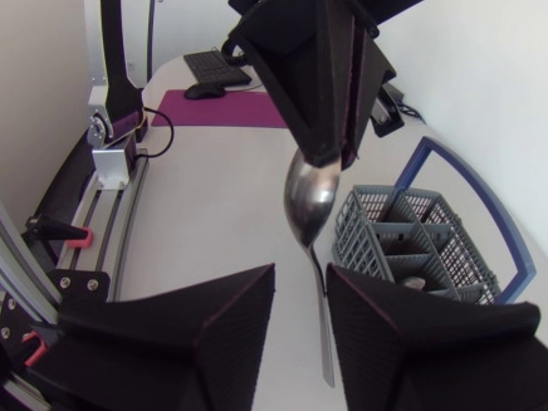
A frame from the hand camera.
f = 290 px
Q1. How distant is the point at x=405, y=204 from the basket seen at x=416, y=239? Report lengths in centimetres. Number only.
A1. 5.1

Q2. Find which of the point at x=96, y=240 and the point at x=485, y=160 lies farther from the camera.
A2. point at x=485, y=160

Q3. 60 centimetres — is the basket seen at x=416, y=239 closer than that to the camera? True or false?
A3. True

